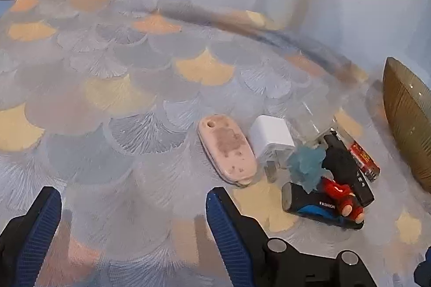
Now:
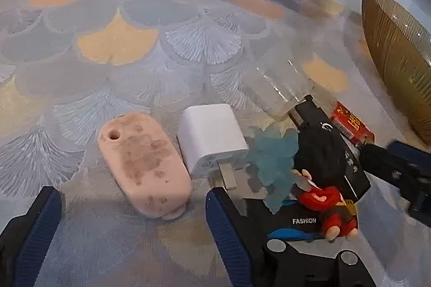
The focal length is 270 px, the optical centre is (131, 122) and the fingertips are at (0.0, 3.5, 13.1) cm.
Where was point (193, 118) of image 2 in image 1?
[263, 122]
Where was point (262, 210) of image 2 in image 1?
[300, 191]
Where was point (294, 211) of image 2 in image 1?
[320, 196]
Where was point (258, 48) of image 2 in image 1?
[301, 93]
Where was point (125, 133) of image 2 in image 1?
[218, 125]
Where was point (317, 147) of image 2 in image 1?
[338, 159]
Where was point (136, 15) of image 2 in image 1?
[219, 54]
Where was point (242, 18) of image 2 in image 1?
[292, 71]
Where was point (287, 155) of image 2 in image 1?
[318, 160]
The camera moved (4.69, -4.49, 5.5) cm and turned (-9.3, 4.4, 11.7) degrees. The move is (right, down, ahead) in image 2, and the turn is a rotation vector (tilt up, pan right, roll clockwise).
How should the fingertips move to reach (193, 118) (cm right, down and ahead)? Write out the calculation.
Same point in image 1: (263, 122)
Lens distortion: large, but it has little effect on this depth
Without the rotation = (263, 122) rotated by (9.3, -4.4, -11.7) degrees = (234, 54)
Shift in y = 54 − 118 = -64 px
Pixels from centre = 54 − 122 = -68 px
Depth = (focal length × move down − pixels from centre × move ahead) ÷ shift = (270 × (-4.49) − (-68) × 5.5) ÷ (-64) = (-1212.3 − (-374)) ÷ (-64) = -838.3 ÷ (-64) = 13.1 cm
Right of the camera = (x − centre x) × depth ÷ focal length = (193 − 131) × 13.1 ÷ 270 = 3.0 cm
Down from the camera = (y − centre y) × depth ÷ focal length = (118 − 122) × 13.1 ÷ 270 = -0.2 cm
Offset = (right, down, depth) − fingertips = (3.0, -0.2, 13.1) − (0.0, 3.5, 13.1) = (3.0, -3.7, 0.0) cm
Between the fingers? no
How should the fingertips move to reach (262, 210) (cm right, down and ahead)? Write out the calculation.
Same point in image 1: (300, 191)
Lens distortion: large, but it has little effect on this depth
Without the rotation = (300, 191) rotated by (9.3, -4.4, -11.7) degrees = (275, 113)
Shift in y = 113 − 210 = -97 px
Pixels from centre = 113 − 122 = -9 px
Depth = (focal length × move down − pixels from centre × move ahead) ÷ shift = (270 × (-4.49) − (-9) × 5.5) ÷ (-97) = (-1212.3 − (-49.5)) ÷ (-97) = -1162.8 ÷ (-97) = 12.0 cm
Right of the camera ≈ 6.6 cm
Down from the camera ≈ 4.5 cm
Offset = (right, down, depth) − fingertips = (6.6, 4.5, 12.0) − (0.0, 3.5, 13.1) = (6.6, 1.0, -1.1) cm
Between the fingers? no
